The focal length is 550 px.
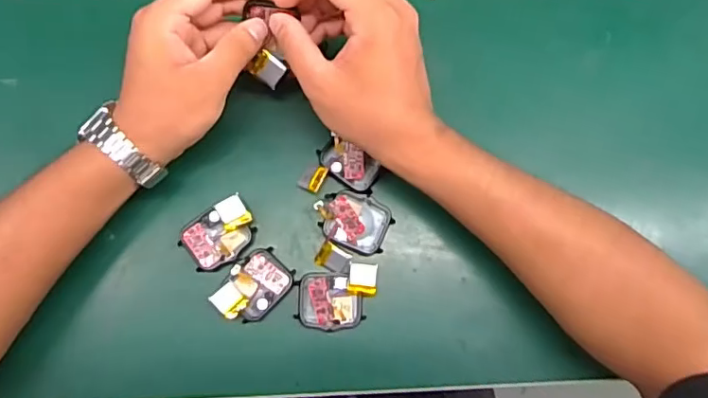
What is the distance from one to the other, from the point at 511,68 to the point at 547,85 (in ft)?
0.101

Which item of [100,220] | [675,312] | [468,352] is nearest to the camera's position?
[675,312]

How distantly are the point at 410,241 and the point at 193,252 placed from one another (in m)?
0.152

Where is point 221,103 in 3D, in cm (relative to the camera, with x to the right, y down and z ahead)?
(-8.2, -5.9, 34.1)

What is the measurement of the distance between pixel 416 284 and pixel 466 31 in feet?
0.648

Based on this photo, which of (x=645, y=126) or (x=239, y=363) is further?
(x=645, y=126)

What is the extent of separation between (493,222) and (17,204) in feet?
0.934

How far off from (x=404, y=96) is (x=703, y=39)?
27.0cm

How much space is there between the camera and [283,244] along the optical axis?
391mm

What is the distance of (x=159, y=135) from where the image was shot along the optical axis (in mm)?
333

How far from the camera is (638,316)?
12.53 inches

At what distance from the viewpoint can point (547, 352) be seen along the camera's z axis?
375 millimetres

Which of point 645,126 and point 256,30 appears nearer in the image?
point 256,30

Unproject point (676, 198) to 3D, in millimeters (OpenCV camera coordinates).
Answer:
(245, 0, 415)

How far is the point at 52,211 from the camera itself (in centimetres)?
32.4

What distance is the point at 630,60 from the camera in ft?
1.382

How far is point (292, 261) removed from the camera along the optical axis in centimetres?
38.7

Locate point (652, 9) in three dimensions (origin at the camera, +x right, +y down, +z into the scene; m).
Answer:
(0.233, -0.147, 0.425)

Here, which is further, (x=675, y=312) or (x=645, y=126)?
(x=645, y=126)

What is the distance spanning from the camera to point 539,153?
417mm

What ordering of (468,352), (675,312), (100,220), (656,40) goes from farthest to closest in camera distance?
(656,40) > (468,352) > (100,220) > (675,312)

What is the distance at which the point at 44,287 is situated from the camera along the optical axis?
34.5 centimetres

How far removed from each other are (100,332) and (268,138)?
0.178 m
